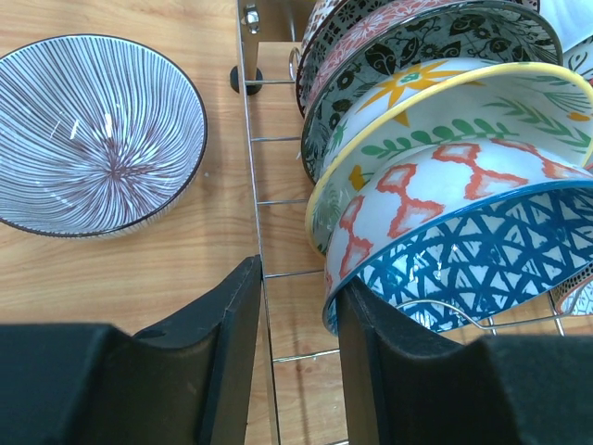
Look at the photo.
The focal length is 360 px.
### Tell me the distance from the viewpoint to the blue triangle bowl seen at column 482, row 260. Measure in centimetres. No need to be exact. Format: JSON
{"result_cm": 18}

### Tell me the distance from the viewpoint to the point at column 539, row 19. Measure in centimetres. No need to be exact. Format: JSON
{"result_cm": 13}

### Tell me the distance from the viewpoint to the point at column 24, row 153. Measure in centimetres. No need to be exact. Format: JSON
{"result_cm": 19}

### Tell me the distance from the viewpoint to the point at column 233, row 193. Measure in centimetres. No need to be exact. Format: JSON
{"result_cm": 24}

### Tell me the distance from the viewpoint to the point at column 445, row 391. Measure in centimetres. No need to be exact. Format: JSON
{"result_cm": 4}

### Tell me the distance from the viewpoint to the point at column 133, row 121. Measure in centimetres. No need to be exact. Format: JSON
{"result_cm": 22}

